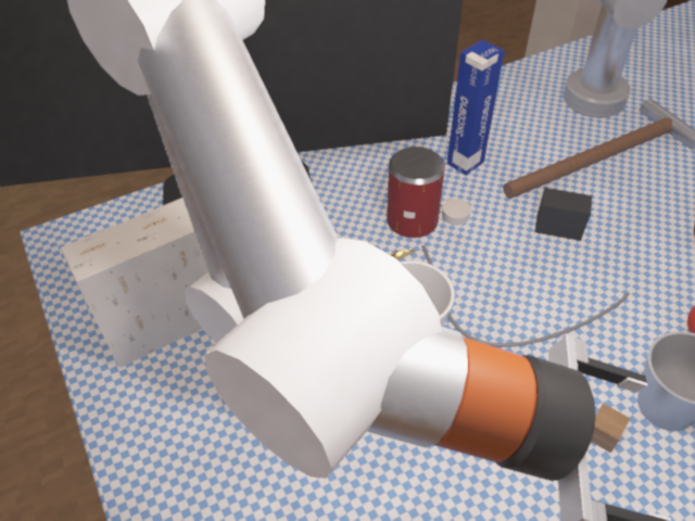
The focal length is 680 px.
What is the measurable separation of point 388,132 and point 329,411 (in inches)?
25.62

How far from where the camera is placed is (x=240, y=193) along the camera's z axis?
1.246 feet

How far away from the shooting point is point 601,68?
42.20 inches

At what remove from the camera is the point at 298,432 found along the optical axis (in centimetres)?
33.7

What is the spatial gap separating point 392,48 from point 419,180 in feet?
0.544

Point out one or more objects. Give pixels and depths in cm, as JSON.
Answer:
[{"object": "cap", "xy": [456, 212], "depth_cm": 95.9}, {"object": "block", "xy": [608, 428], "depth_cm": 72.0}]

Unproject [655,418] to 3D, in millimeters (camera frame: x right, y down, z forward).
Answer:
(338, 173, 744)

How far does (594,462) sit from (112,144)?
0.688 meters

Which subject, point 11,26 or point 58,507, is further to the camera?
point 58,507

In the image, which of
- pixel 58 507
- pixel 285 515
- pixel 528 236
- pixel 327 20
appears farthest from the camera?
pixel 58 507

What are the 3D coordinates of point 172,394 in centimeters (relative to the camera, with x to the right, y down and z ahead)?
(-20.4, 15.6, 79.0)

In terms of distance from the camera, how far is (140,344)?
2.647 feet

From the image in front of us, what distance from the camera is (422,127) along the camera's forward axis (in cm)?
92.8

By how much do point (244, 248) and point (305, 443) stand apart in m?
0.109

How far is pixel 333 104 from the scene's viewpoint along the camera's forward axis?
2.874 ft

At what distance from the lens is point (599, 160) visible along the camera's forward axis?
1030 mm

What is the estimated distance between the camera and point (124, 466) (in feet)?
2.407

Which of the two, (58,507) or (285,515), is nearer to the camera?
(285,515)
